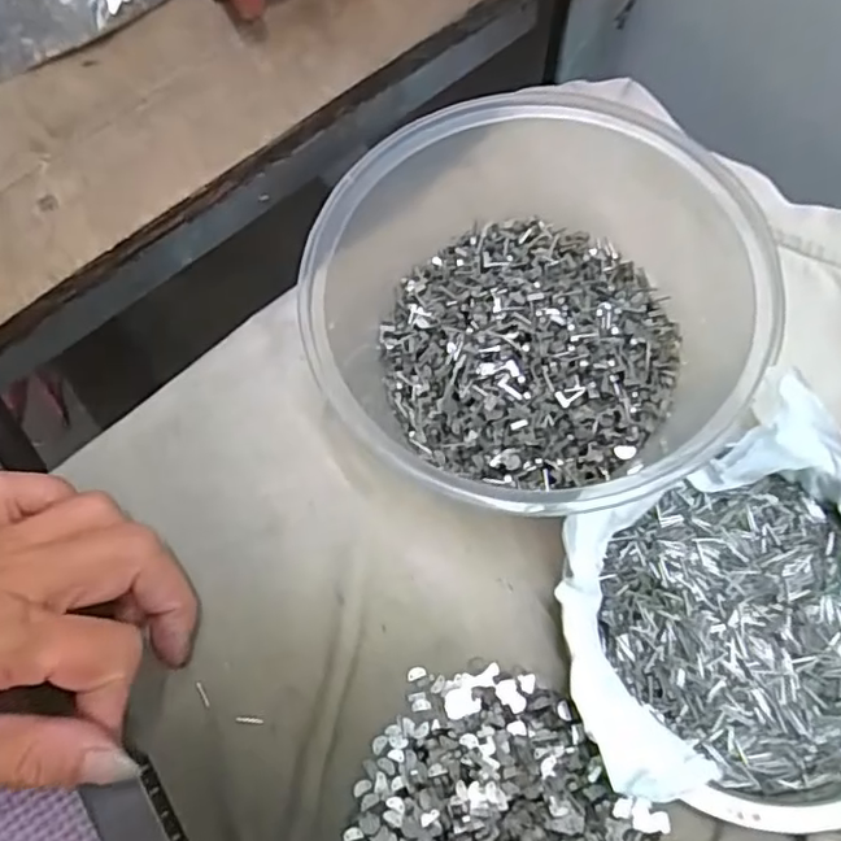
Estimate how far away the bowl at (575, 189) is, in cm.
24.6
